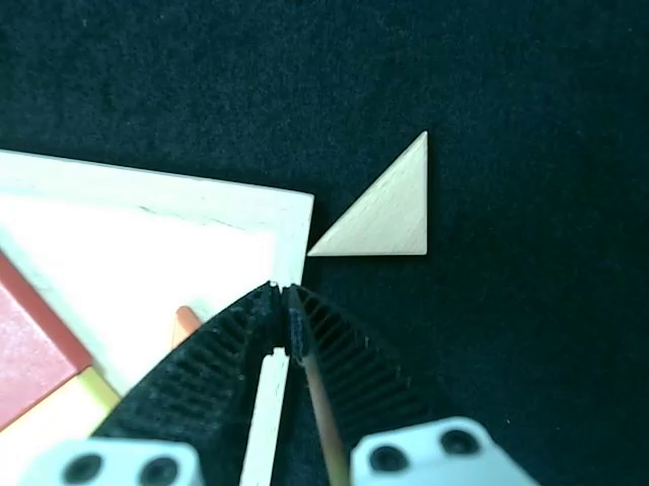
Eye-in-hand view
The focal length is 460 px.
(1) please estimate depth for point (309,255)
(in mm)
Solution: Roughly 142 mm
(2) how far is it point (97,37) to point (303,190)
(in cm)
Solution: Roughly 7.4 cm
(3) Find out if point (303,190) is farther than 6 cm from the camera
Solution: Yes
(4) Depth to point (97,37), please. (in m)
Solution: Roughly 0.133 m
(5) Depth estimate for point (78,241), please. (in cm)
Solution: Roughly 14.4 cm
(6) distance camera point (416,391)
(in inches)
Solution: Roughly 3.6 in
